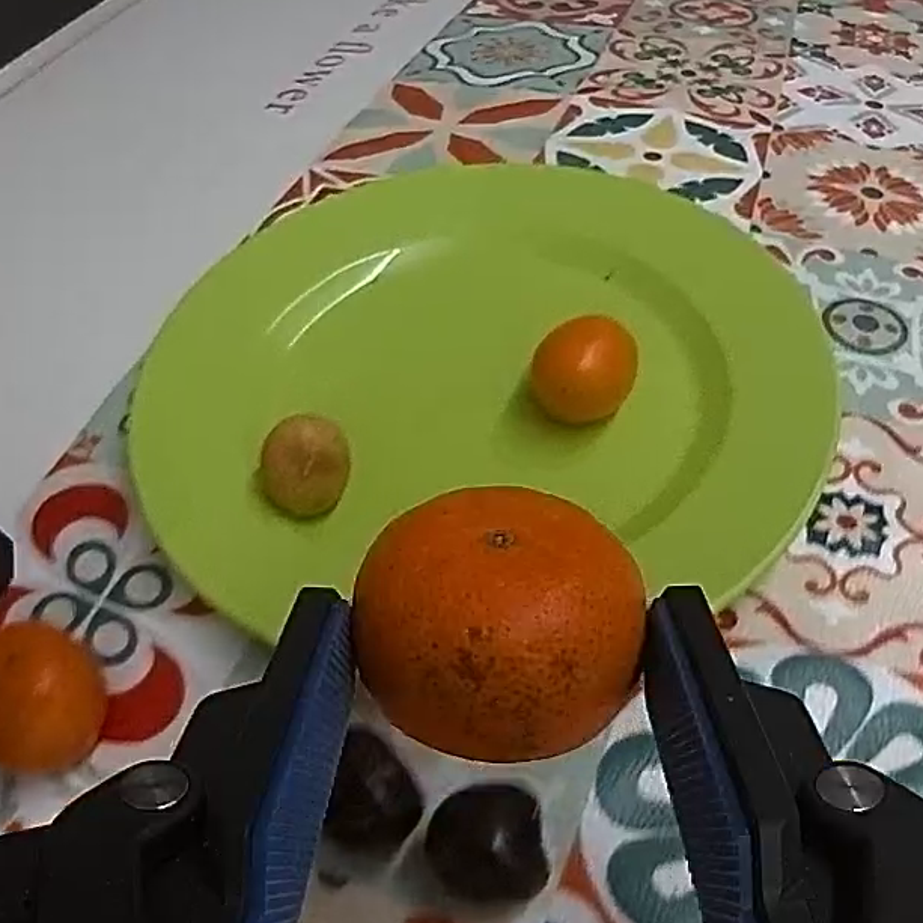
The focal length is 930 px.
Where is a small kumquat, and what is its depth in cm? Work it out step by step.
Location: (586, 366)
Endpoints: (583, 315), (583, 428)
Span in pixels = 428 - 315 = 113 px
Physical span ~ 3.3 cm
Depth = focal length * physical span / span in pixels = 930 * 3.3 / 113 = 27.2 cm
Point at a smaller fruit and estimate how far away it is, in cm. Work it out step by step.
Location: (307, 464)
Endpoints: (294, 521), (313, 415)
Span in pixels = sqrt((313 - 294)**2 + (521 - 415)**2) = 108 px
Physical span ~ 3.1 cm
Depth = focal length * physical span / span in pixels = 930 * 3.1 / 108 = 26.7 cm
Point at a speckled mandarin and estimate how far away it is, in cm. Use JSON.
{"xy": [499, 622], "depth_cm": 11.0}
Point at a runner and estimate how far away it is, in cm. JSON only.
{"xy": [789, 50], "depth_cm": 49.1}
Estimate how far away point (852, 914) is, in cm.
6.3
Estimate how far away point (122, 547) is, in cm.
26.4
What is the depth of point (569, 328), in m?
0.276
